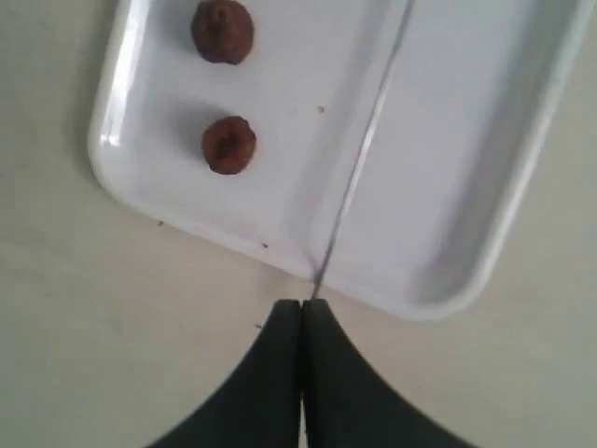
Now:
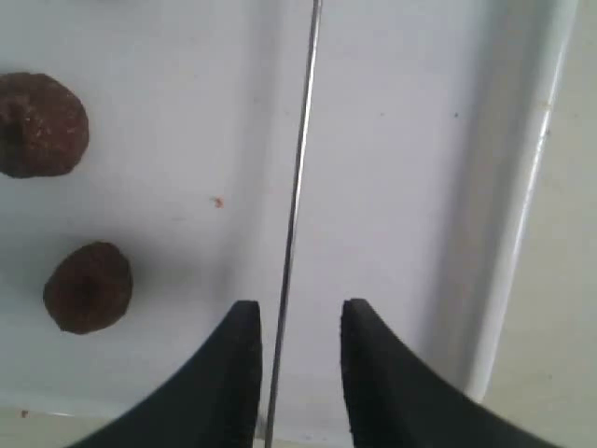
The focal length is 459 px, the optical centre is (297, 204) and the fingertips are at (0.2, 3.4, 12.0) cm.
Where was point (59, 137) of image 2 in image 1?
[239, 39]
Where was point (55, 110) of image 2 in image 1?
[242, 21]
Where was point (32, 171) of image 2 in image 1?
[218, 55]
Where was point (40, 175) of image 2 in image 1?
[222, 61]
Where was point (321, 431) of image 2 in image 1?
[358, 287]
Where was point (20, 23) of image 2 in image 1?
out of view
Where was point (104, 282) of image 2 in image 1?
[241, 138]
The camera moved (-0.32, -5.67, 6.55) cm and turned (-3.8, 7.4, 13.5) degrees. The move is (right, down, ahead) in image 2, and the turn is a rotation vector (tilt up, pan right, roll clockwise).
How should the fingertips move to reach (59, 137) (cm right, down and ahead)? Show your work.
In image 1: (239, 39)
Lens distortion: small
Corrected for the turn = (239, 39) rotated by (3.8, -7.4, -13.5) degrees = (132, 25)
Disparity in y = 25 - 137 = -112 px
Pixels from centre = 25 - 204 = -179 px
Depth = (focal length × move down - pixels from centre × move ahead) / disparity = (459 × (-5.67) - (-179) × 6.55) / (-112) = (-2602.53 - (-1172.45)) / (-112) = -1430.08 / (-112) = 12.8 cm
Right of the camera = (x - centre x) × depth / focal length = (59 - 297) × 12.8 / 459 = -6.6 cm
Down from the camera = (y - centre y) × depth / focal length = (137 - 204) × 12.8 / 459 = -1.9 cm
Offset = (right, down, depth) - fingertips = (-6.6, -1.9, 12.8) - (0.2, 3.4, 12.0) = (-6.8, -5.3, 0.8) cm
Between the fingers? no
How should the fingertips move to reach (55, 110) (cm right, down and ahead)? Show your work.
In image 1: (242, 21)
Lens distortion: small
Corrected for the turn = (242, 21) rotated by (3.8, -7.4, -13.5) degrees = (131, 5)
Disparity in y = 5 - 110 = -105 px
Pixels from centre = 5 - 204 = -199 px
Depth = (focal length × move down - pixels from centre × move ahead) / disparity = (459 × (-5.67) - (-199) × 6.55) / (-105) = (-2602.53 - (-1303.45)) / (-105) = -1299.08 / (-105) = 12.4 cm
Right of the camera = (x - centre x) × depth / focal length = (55 - 297) × 12.4 / 459 = -6.5 cm
Down from the camera = (y - centre y) × depth / focal length = (110 - 204) × 12.4 / 459 = -2.5 cm
Offset = (right, down, depth) - fingertips = (-6.5, -2.5, 12.4) - (0.2, 3.4, 12.0) = (-6.7, -5.9, 0.4) cm
Between the fingers? no
